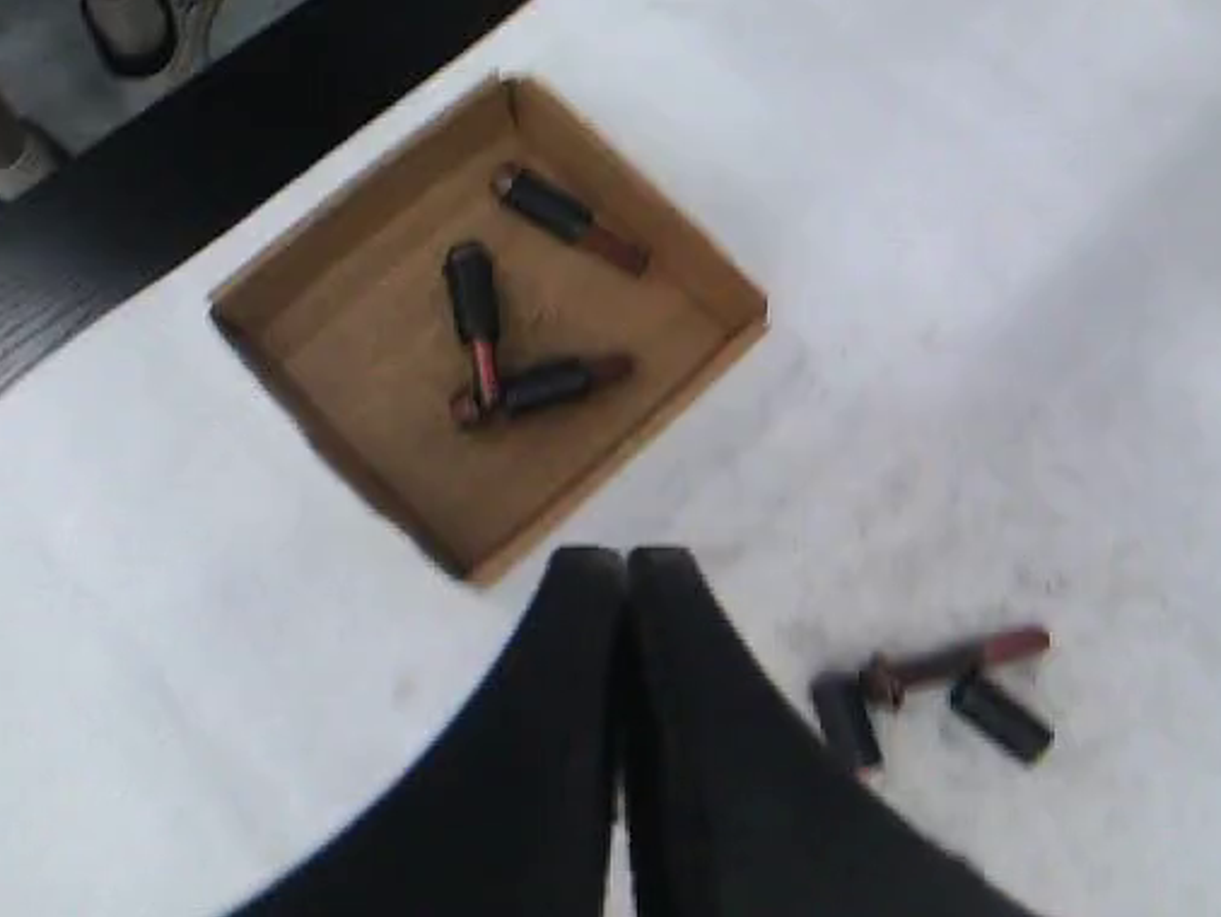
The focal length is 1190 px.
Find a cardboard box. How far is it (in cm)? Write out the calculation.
Position in the image: (339, 317)
Edge pixels: (329, 459), (642, 179)
Apparent span = sqrt((642 - 329)**2 + (459 - 179)**2) = 420 px
Physical span ~ 16.3 cm
Depth = focal length * physical span / apparent span = 1190 * 16.3 / 420 = 46.2 cm
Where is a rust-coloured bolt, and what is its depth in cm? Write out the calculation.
Position in the image: (884, 679)
Edge pixels: (863, 686), (1045, 650)
Apparent span = sqrt((1045 - 863)**2 + (686 - 650)**2) = 186 px
Physical span ~ 7.3 cm
Depth = focal length * physical span / apparent span = 1190 * 7.3 / 186 = 46.7 cm
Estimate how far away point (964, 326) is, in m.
0.499
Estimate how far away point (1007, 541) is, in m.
0.467
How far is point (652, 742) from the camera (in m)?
0.087
